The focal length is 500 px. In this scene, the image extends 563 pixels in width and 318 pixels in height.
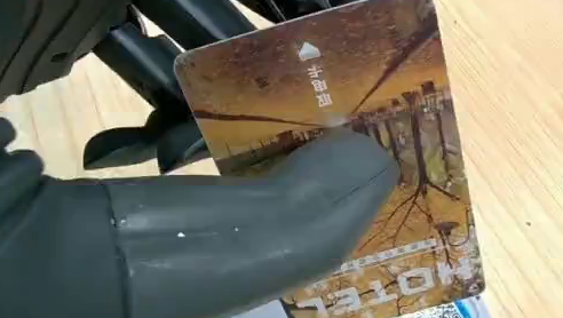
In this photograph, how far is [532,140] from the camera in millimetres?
274

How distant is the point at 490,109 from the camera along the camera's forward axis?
0.283m

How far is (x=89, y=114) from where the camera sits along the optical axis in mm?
246

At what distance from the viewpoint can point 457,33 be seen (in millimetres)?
319

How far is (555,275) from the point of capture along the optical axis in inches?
8.91

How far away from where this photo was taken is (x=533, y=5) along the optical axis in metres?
0.352

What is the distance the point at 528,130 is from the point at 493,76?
44mm

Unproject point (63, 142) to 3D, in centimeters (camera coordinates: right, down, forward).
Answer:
(-9.6, -0.8, 23.7)

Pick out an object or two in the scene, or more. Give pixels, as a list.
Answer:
- card (346,93)

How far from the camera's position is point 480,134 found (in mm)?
272

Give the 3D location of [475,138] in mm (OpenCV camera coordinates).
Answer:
(110, -11, 269)

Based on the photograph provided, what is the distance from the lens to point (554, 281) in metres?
0.224
